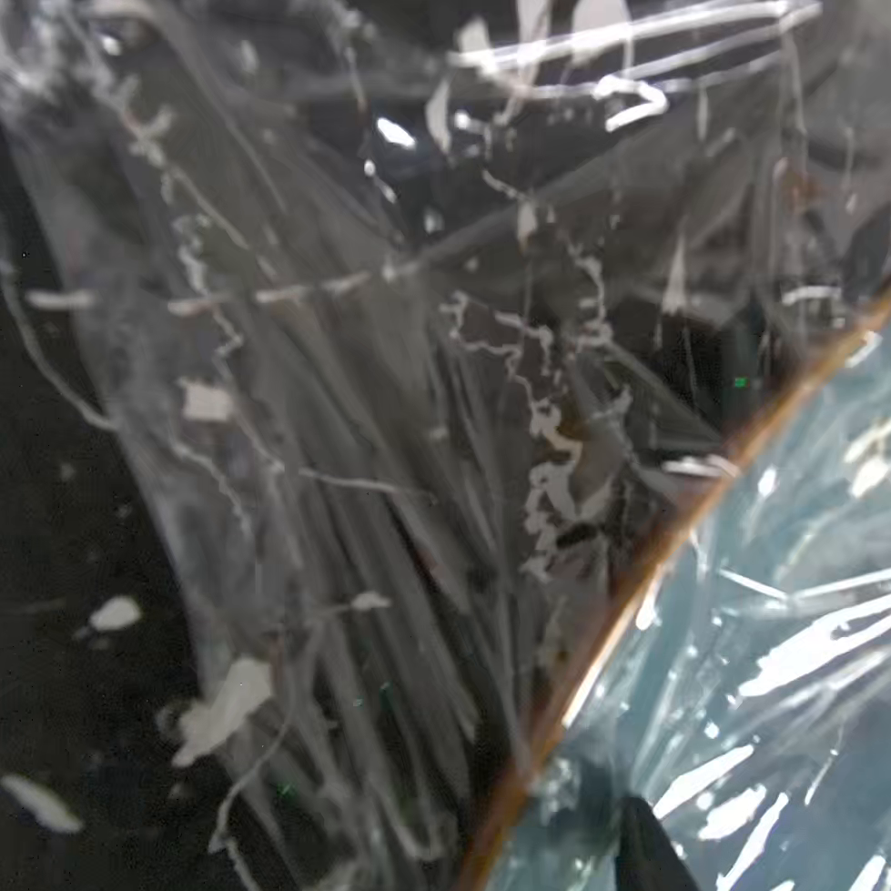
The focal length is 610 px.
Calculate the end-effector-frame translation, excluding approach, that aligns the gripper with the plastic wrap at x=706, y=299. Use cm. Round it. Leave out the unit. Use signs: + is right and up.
3, 7
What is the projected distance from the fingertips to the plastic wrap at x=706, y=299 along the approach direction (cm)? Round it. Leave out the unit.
3
